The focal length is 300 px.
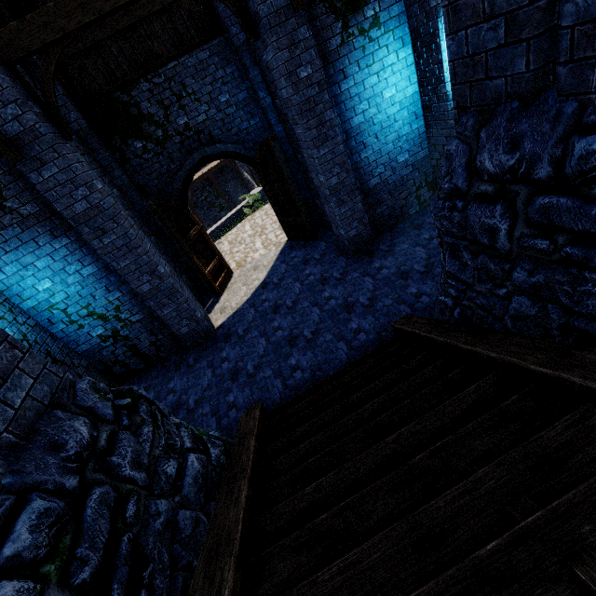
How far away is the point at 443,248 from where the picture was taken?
11.4 feet

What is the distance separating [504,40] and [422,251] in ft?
18.0

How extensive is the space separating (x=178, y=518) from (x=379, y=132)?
830cm

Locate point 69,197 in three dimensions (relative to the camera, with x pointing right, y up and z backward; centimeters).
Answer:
(-449, 196, -585)

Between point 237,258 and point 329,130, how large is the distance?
650cm

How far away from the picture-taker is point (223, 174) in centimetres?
3200

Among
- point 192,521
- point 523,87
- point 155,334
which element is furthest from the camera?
point 155,334

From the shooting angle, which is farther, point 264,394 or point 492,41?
point 264,394

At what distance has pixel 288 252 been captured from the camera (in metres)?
10.4

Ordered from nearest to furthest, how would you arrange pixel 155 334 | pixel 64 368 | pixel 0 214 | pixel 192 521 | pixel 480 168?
pixel 480 168, pixel 192 521, pixel 0 214, pixel 64 368, pixel 155 334

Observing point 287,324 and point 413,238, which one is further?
point 413,238

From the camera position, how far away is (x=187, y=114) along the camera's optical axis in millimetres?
8492

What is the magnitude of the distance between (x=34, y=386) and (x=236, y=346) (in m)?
5.12

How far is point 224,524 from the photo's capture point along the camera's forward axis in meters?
2.54

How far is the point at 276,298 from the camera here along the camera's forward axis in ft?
27.8

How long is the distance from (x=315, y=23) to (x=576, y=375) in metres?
7.43

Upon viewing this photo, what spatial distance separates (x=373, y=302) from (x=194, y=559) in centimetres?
531

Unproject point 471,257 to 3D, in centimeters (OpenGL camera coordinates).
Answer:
(180, 42, -308)

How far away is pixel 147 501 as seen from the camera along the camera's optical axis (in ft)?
8.05

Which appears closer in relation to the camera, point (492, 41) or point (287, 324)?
point (492, 41)

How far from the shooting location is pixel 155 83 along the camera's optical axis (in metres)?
7.97

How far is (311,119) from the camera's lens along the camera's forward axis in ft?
21.4

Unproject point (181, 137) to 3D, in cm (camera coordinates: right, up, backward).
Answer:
(-341, 469, -870)
